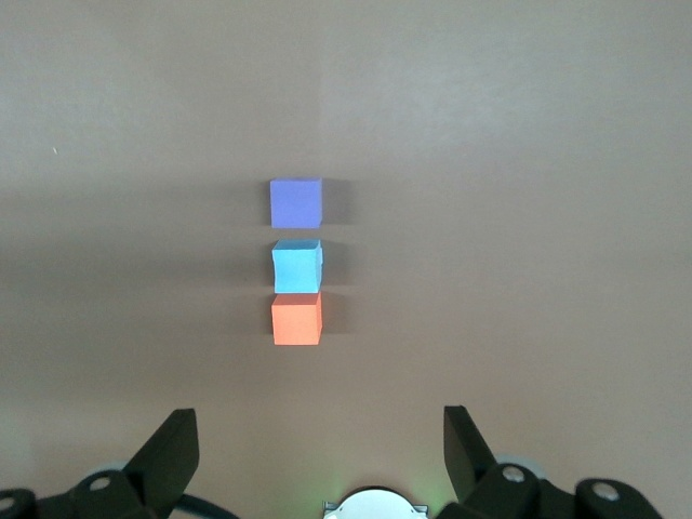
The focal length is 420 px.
For this image, determine the depth of the spot at column 546, row 390. Roughly is fine. Reply in plain English.

Roughly 0.66 m.

For this image, determine the depth of the spot at column 36, row 175. Roughly is fine. Reply in plain English.

Roughly 0.59 m.

For this image, determine the depth of the spot at column 229, row 248. Roughly is fine. Reply in plain English.

Roughly 0.61 m.

For this image, determine the depth of the spot at column 283, row 67. Roughly is fine. Reply in plain English.

Roughly 0.53 m.

